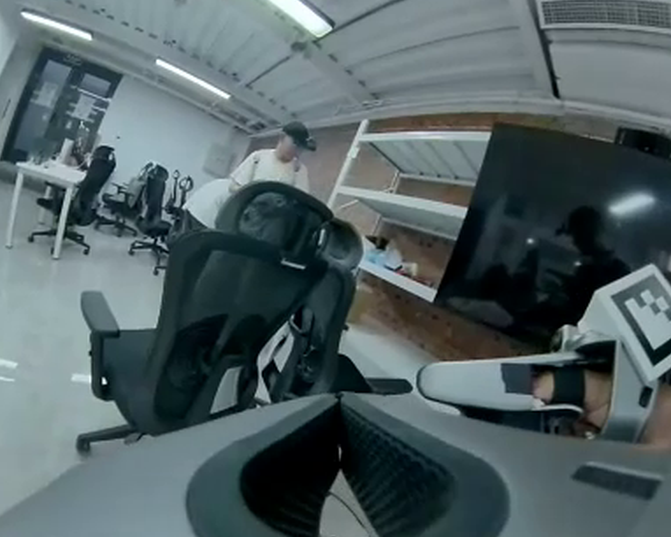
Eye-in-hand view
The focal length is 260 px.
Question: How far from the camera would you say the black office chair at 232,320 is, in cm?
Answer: 72.3 cm

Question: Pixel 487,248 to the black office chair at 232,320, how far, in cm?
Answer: 82.9 cm

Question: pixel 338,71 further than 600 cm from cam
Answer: nope

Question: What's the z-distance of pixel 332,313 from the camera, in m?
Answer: 0.861 m

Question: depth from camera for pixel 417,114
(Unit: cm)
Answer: 235.8 cm

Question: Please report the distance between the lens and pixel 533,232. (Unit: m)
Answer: 0.716 m

